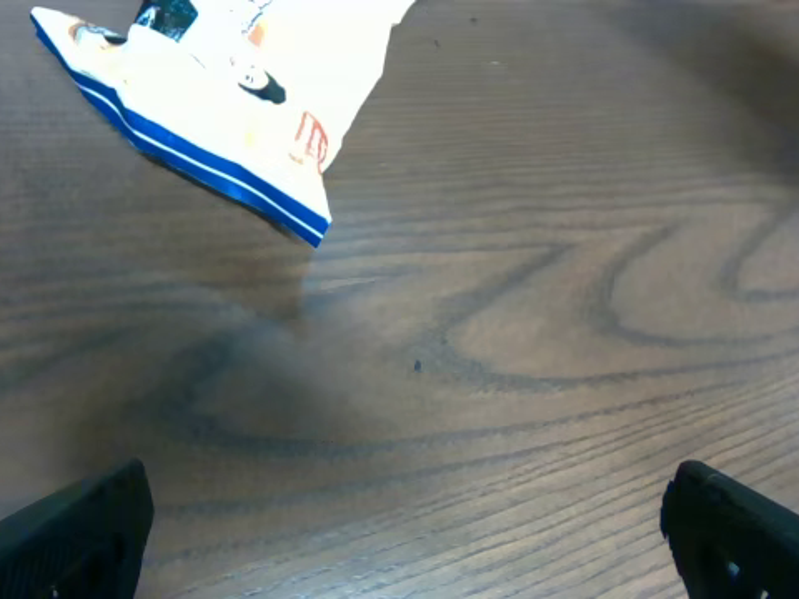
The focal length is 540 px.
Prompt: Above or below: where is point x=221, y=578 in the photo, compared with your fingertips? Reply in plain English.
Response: Point x=221, y=578 appears below the fingertips in the photo.

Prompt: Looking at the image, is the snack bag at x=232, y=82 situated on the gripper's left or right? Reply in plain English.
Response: Measured against the claw, the snack bag at x=232, y=82 lies left.

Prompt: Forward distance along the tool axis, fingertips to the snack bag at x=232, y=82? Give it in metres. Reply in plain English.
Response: The axial distance from the jaws to the snack bag at x=232, y=82 is 0.131 m.

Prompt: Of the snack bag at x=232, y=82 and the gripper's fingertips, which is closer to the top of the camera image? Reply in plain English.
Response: The snack bag at x=232, y=82 is nearer the top of the camera image than the gripper's fingertips.

